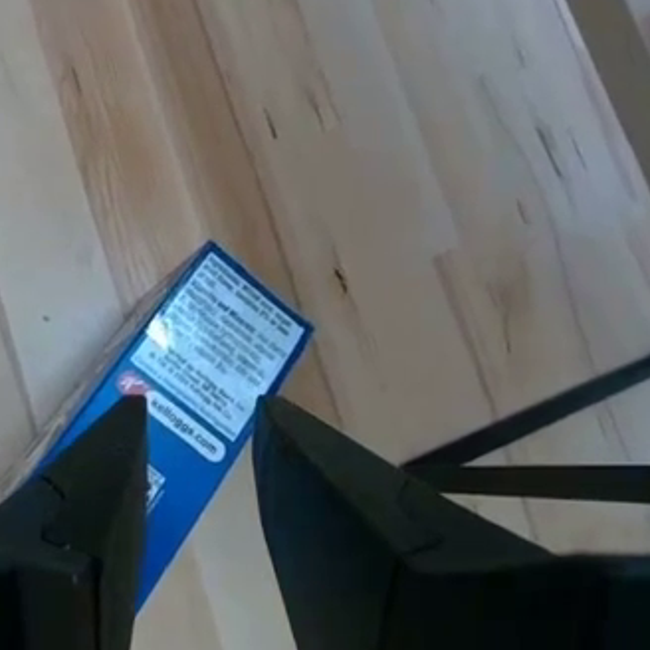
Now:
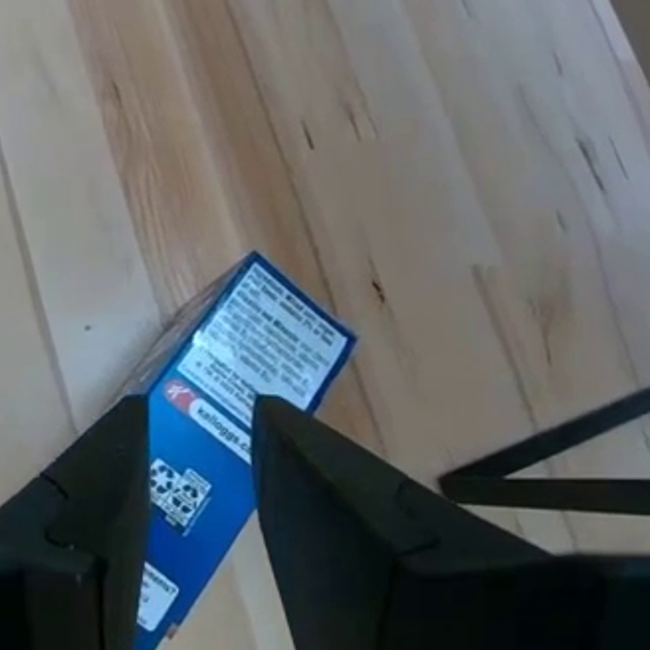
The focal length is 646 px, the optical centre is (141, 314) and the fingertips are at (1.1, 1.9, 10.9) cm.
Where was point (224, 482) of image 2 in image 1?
[179, 475]
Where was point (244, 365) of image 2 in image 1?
[199, 356]
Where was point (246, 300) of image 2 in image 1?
[202, 290]
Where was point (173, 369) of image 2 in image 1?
[126, 360]
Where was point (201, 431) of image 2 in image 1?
[156, 423]
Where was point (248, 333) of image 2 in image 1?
[203, 324]
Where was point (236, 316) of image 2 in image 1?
[191, 306]
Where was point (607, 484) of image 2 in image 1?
[560, 472]
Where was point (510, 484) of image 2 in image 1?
[472, 472]
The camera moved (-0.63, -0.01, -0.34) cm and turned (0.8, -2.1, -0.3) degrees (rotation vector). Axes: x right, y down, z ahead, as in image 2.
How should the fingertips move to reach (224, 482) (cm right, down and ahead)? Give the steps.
Match in image 1: (179, 475)
Lens distortion: small
Without the rotation = (179, 475) rotated by (-0.8, 2.1, 0.3) degrees = (202, 485)
Disparity in x = 202 - 224 = -22 px
Pixels from centre = 202 - 141 = 61 px
Depth = (focal length * move right - pixels from centre * move ahead) / disparity = (646 * (-0.63) - 61 * (-0.34)) / (-22) = (-406.98 - (-20.74)) / (-22) = -386.24 / (-22) = 17.6 cm
Right of the camera = (x - centre x) * depth / focal length = (224 - 141) * 17.6 / 646 = 2.3 cm
Down from the camera = (y - centre y) * depth / focal length = (482 - 314) * 17.6 / 646 = 4.6 cm
From the fingertips = (right, down, depth) - fingertips = (2.3, 4.6, 17.6) - (1.1, 1.9, 10.9) = (1.2, 2.7, 6.7) cm
Would the fingertips close on that exact spot? no
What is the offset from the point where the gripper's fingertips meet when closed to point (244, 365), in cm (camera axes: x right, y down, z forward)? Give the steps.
Match in image 1: (199, 356)
Lens distortion: small
Without the rotation = (199, 356) rotated by (-0.8, 2.1, 0.3) degrees = (223, 366)
Disparity in x = 223 - 244 = -21 px
Pixels from centre = 223 - 141 = 82 px
Depth = (focal length * move right - pixels from centre * move ahead) / disparity = (646 * (-0.63) - 82 * (-0.34)) / (-21) = (-406.98 - (-27.88)) / (-21) = -379.1 / (-21) = 18.1 cm
Right of the camera = (x - centre x) * depth / focal length = (244 - 141) * 18.1 / 646 = 2.9 cm
Down from the camera = (y - centre y) * depth / focal length = (365 - 314) * 18.1 / 646 = 1.4 cm
From the fingertips = (right, down, depth) - fingertips = (2.9, 1.4, 18.1) - (1.1, 1.9, 10.9) = (1.8, -0.5, 7.2) cm
Would the fingertips close on that exact spot? no
